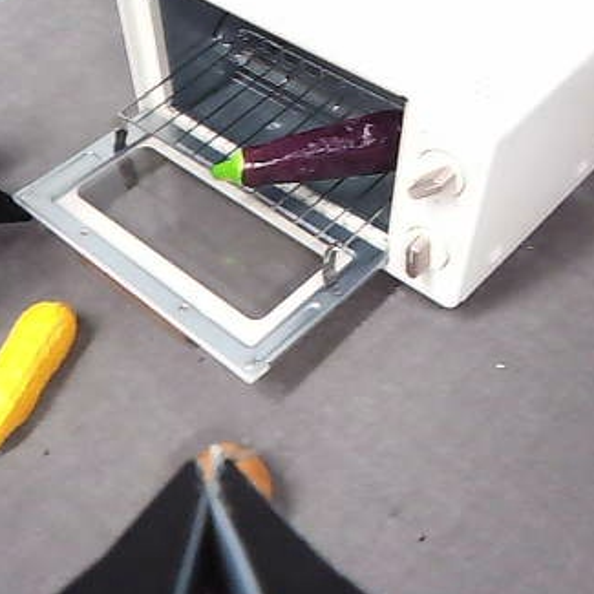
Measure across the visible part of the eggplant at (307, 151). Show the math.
True size ≈ 3.7 cm
Edges: (305, 132), (311, 181)
Size in pixels = √((311 - 305)² + (181 - 132)²) = 49 px
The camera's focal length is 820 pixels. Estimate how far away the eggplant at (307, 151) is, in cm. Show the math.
Depth = focal length × true size / size in pixels = 820 × 3.7 / 49 = 61.9 cm
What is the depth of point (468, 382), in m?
0.626
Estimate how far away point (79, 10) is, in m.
0.957
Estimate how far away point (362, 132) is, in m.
0.623
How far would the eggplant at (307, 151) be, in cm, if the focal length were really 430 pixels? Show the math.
Depth = focal length × true size / size in pixels = 430 × 3.7 / 49 = 32.5 cm
